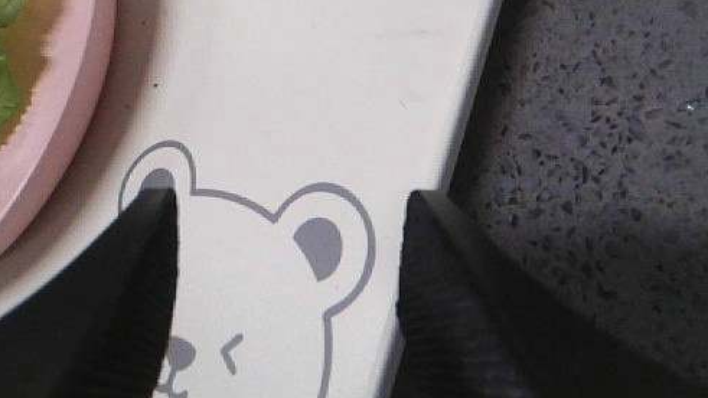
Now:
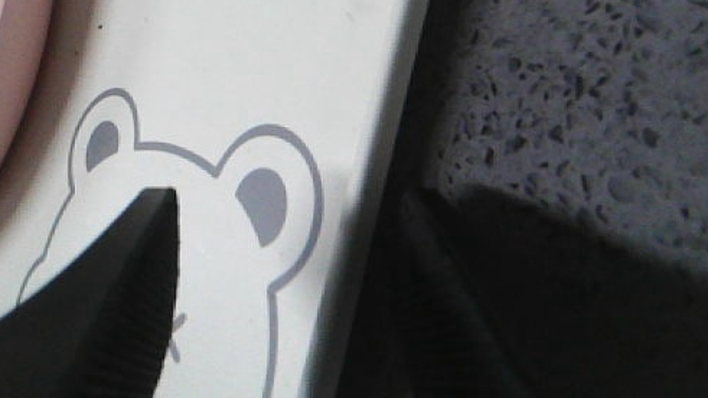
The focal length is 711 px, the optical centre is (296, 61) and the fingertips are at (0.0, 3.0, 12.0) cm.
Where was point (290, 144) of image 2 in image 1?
[346, 200]
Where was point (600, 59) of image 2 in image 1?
[601, 156]
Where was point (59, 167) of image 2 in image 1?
[108, 206]
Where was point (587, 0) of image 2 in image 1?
[592, 113]
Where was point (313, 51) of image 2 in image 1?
[370, 128]
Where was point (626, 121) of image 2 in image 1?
[619, 202]
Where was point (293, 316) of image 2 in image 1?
[347, 337]
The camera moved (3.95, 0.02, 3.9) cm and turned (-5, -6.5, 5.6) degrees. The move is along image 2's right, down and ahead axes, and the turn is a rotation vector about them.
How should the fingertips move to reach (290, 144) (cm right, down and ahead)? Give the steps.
Same point in image 1: (346, 200)
Lens distortion: small
Without the rotation = (346, 200) rotated by (5, 6.5, -5.6) degrees = (437, 129)
Disparity in x = 437 - 290 = 147 px
Pixels from centre = 437 - 296 = 141 px
Depth = (focal length × move right - pixels from centre × move ahead) / disparity = (711 × 3.95 - 141 × 3.9) / 147 = (2808.45 - 549.9) / 147 = 2258.55 / 147 = 15.4 cm
Right of the camera = (x - centre x) × depth / focal length = (290 - 296) × 15.4 / 711 = -0.1 cm
Down from the camera = (y - centre y) × depth / focal length = (144 - 61) × 15.4 / 711 = 1.8 cm
Offset = (right, down, depth) - fingertips = (-0.1, 1.8, 15.4) - (0.0, 3.0, 12.0) = (-0.1, -1.2, 3.4) cm
Between the fingers? no
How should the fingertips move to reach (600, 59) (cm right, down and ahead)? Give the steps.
Same point in image 1: (601, 156)
Lens distortion: small
Without the rotation = (601, 156) rotated by (5, 6.5, -5.6) degrees = (705, 61)
Disparity in x = 705 - 600 = 105 px
Pixels from centre = 705 - 296 = 409 px
Depth = (focal length × move right - pixels from centre × move ahead) / disparity = (711 × 3.95 - 409 × 3.9) / 105 = (2808.45 - 1595.1) / 105 = 1213.35 / 105 = 11.6 cm
Right of the camera = (x - centre x) × depth / focal length = (600 - 296) × 11.6 / 711 = 5.0 cm
Down from the camera = (y - centre y) × depth / focal length = (59 - 61) × 11.6 / 711 = 0.0 cm
Offset = (right, down, depth) - fingertips = (5.0, 0.0, 11.6) - (0.0, 3.0, 12.0) = (5.0, -3.0, -0.4) cm
Between the fingers? no
